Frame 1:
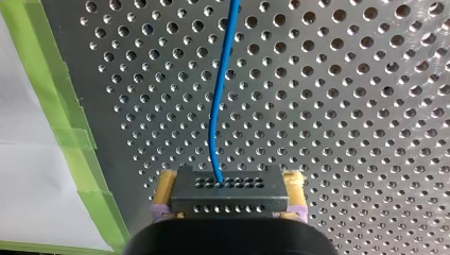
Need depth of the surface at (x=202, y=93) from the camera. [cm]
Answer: 27.2
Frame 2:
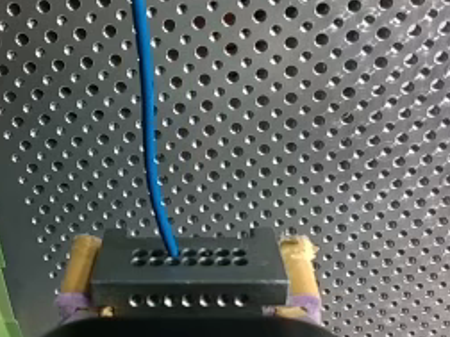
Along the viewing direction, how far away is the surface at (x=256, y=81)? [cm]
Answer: 38.0
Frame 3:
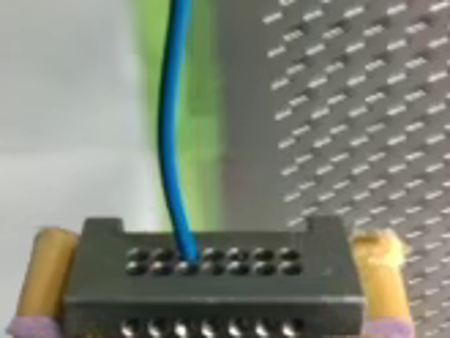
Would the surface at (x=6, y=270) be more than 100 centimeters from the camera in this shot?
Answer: no
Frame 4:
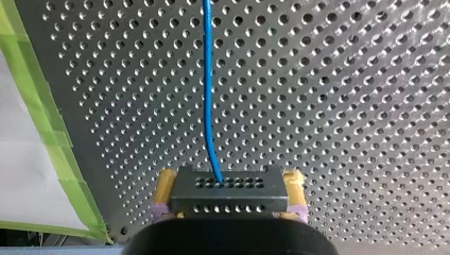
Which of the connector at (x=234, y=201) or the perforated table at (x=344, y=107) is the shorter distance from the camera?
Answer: connector
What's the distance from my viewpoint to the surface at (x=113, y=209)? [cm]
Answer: 49.6
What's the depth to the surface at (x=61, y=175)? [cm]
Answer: 46.5
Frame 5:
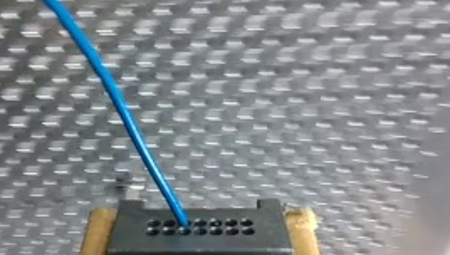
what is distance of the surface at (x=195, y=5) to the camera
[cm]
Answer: 27.1
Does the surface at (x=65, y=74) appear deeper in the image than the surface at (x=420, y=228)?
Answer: no
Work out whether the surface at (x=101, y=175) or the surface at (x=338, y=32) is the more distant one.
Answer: surface at (x=101, y=175)
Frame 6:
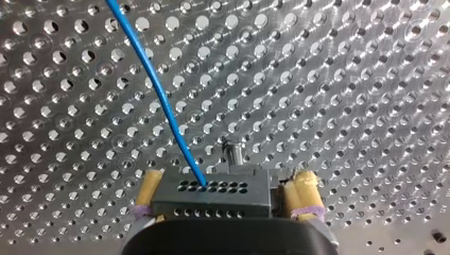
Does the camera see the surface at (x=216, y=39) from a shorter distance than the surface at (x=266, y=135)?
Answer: yes
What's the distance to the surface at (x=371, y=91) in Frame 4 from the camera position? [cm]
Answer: 30.9
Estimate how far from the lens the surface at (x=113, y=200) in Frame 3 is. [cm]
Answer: 50.8
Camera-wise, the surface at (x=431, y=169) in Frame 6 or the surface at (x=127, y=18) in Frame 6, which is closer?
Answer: surface at (x=127, y=18) in Frame 6
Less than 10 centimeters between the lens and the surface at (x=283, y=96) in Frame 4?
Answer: no
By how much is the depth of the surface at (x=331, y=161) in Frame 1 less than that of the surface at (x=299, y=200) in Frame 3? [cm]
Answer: 18.8
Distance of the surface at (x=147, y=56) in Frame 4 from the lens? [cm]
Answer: 32.4
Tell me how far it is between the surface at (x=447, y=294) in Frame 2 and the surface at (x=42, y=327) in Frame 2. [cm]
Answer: 37.3
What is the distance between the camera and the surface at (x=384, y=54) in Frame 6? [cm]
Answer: 23.2
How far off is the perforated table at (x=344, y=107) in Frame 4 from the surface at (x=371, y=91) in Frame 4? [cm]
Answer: 2.9
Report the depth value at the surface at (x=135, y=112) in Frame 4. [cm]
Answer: 37.0
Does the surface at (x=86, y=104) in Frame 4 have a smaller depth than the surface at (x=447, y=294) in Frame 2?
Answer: yes
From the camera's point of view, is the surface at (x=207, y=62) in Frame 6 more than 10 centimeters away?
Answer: yes
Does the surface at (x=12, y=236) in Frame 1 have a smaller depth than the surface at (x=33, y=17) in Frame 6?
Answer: no
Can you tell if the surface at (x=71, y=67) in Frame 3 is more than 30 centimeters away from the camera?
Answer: yes
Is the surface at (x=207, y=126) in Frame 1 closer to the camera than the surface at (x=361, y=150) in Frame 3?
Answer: yes
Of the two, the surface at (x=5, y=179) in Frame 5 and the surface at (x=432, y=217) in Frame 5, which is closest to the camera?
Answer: surface at (x=5, y=179) in Frame 5
